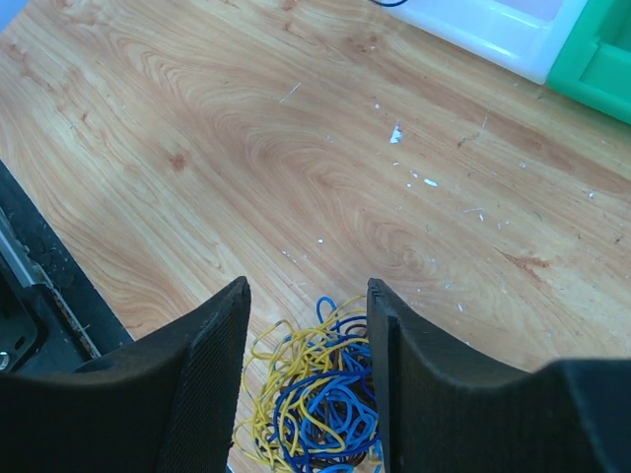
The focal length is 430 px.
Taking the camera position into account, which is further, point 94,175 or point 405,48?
point 94,175

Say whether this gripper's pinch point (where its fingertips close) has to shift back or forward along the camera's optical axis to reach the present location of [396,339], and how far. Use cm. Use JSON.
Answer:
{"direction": "back", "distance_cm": 5.8}

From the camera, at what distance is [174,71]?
0.38m

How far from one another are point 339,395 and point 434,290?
0.279 ft

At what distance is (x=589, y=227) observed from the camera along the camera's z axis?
0.23 meters

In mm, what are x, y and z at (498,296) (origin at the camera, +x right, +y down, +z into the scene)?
(101, 33, 230)

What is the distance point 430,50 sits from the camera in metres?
0.29

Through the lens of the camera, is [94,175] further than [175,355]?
Yes

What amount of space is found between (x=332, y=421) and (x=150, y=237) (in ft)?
0.68

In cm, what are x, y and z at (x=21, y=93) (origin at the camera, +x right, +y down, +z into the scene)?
(-30.7, -15.0, 44.5)

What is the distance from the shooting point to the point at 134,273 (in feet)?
1.05

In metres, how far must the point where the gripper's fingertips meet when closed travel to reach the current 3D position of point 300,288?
0.12

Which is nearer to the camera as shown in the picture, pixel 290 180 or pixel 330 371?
pixel 330 371

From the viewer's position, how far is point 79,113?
40.2 cm

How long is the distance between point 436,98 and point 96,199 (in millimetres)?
283

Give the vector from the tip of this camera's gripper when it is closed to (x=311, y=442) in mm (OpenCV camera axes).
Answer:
(0, 76, 44)

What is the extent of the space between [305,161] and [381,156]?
5.4 centimetres

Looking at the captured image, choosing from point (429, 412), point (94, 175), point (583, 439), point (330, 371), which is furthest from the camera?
point (94, 175)

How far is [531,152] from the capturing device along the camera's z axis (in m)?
0.25

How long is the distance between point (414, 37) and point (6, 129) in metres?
0.41

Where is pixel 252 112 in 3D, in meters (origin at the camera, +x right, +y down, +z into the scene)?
(-0.048, -0.096, 0.330)

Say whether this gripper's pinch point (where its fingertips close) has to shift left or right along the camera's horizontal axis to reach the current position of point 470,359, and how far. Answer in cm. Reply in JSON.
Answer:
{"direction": "right", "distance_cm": 3.1}

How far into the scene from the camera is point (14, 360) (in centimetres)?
32.7

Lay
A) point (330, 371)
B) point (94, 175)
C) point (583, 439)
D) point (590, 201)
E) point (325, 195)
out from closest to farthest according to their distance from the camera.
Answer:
point (583, 439) < point (330, 371) < point (590, 201) < point (325, 195) < point (94, 175)

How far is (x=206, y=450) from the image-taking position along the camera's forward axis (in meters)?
0.10

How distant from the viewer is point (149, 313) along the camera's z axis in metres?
0.31

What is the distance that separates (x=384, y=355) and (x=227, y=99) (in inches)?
11.41
